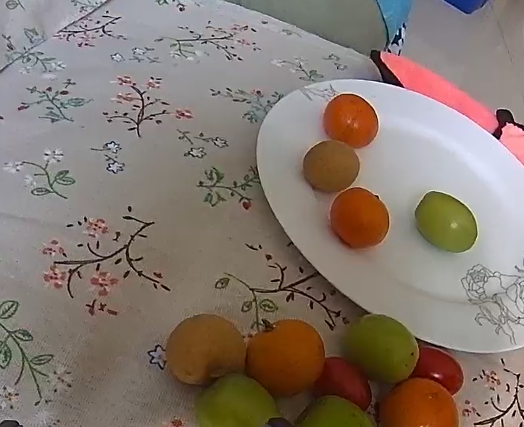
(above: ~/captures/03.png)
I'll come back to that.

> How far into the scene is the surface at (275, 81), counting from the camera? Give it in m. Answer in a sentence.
The surface at (275, 81) appears at a camera distance of 0.383 meters.
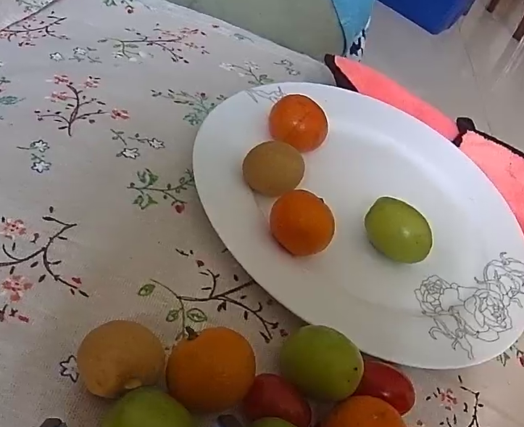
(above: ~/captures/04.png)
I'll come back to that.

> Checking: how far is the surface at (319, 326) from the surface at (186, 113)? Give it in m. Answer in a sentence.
The real-world distance between the surface at (319, 326) and the surface at (186, 113) is approximately 0.168 meters.
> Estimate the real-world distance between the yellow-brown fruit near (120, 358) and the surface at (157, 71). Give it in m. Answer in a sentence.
The vector from the yellow-brown fruit near (120, 358) to the surface at (157, 71) has a length of 0.229 meters.
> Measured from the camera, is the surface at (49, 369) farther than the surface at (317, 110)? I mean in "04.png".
no
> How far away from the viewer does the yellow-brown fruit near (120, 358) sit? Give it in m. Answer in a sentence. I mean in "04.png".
In camera coordinates, the yellow-brown fruit near (120, 358) has a depth of 0.167 meters.
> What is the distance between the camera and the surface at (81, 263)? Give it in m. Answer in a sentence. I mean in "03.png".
The estimated depth of the surface at (81, 263) from the camera is 0.226 meters.
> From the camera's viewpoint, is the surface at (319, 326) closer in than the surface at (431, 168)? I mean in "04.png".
yes
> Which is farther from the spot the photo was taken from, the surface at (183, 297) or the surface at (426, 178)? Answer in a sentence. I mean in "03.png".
From the camera's viewpoint, the farther of the surface at (183, 297) and the surface at (426, 178) is the surface at (426, 178).
